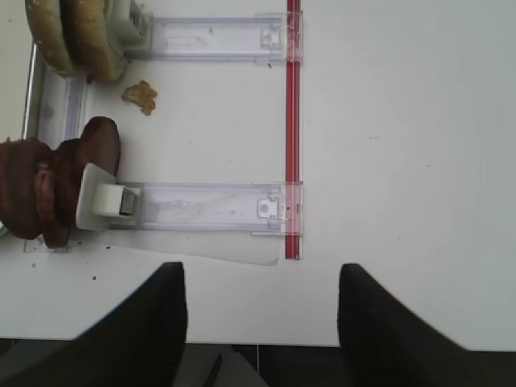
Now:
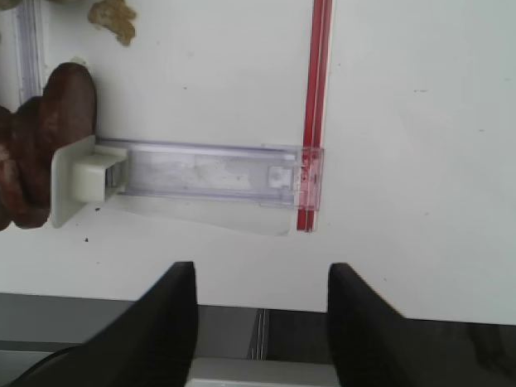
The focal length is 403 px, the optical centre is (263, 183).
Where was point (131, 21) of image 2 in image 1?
[153, 98]
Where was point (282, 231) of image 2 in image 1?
[272, 260]
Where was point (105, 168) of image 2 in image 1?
[123, 188]
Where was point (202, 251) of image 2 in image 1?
[199, 284]
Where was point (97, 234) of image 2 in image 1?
[104, 272]
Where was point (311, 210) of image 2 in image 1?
[296, 236]
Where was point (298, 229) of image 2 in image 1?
[286, 257]
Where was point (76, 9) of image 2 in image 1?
[113, 91]
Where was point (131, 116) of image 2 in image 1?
[146, 165]
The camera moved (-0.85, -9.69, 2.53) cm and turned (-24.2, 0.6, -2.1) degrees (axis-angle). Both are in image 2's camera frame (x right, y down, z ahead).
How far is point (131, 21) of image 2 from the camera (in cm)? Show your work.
Match in image 1: (153, 98)
Lens distortion: small
Corrected for the turn = (153, 98) rotated by (24.2, -0.6, 2.1) degrees = (132, -117)
Shift in y = -117 - 21 = -138 px
Pixels from centre = -117 - 183 = -300 px
Depth = (focal length * move down - pixels from centre * move ahead) / shift = (403 * (-9.69) - (-300) * 2.53) / (-138) = (-3905.07 - (-759)) / (-138) = -3146.07 / (-138) = 22.8 cm
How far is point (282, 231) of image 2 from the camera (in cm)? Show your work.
Match in image 1: (272, 260)
Lens distortion: small
Corrected for the turn = (272, 260) rotated by (24.2, -0.6, 2.1) degrees = (268, 87)
Shift in y = 87 - 231 = -144 px
Pixels from centre = 87 - 183 = -96 px
Depth = (focal length * move down - pixels from centre * move ahead) / shift = (403 * (-9.69) - (-96) * 2.53) / (-144) = (-3905.07 - (-242.88)) / (-144) = -3662.19 / (-144) = 25.4 cm
